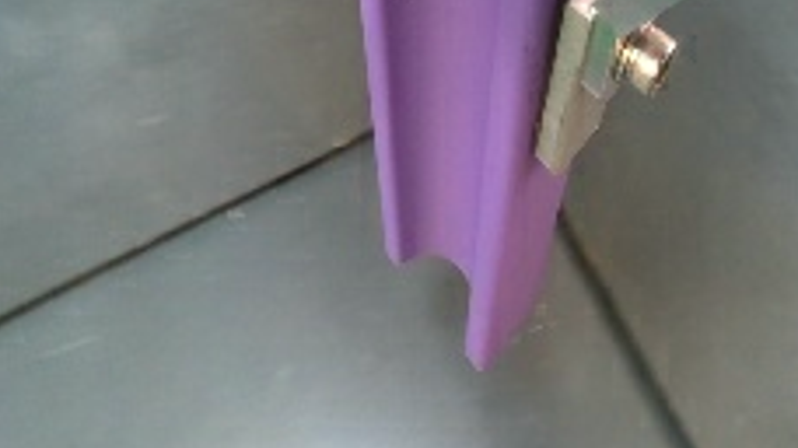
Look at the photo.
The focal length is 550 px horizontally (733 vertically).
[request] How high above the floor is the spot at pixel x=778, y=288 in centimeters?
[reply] 5.8 centimetres
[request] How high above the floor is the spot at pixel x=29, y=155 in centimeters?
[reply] 5.1 centimetres
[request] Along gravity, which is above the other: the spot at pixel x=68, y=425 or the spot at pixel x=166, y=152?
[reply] The spot at pixel x=166, y=152
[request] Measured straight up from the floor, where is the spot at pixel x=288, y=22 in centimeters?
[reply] 5.7 centimetres
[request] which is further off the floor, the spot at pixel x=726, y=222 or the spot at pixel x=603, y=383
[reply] The spot at pixel x=726, y=222
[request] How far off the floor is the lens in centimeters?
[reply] 29.3 centimetres
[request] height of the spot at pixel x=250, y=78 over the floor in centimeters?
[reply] 4.4 centimetres
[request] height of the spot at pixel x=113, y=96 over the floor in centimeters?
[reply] 5.8 centimetres
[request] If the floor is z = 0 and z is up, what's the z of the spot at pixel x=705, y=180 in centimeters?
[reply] 5.8 centimetres
